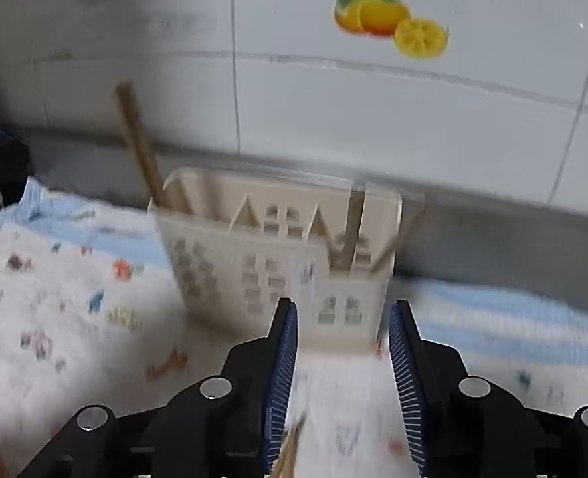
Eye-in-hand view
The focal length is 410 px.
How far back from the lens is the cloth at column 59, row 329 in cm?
39.2 cm
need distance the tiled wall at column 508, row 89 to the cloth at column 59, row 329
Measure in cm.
50.7 cm
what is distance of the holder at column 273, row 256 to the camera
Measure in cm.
30.3 cm
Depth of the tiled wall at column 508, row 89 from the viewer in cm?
30.6 cm
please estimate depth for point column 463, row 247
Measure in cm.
39.3 cm
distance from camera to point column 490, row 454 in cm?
5.8 cm
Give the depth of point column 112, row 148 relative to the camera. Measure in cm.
46.6 cm
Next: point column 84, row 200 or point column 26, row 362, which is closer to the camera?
point column 26, row 362
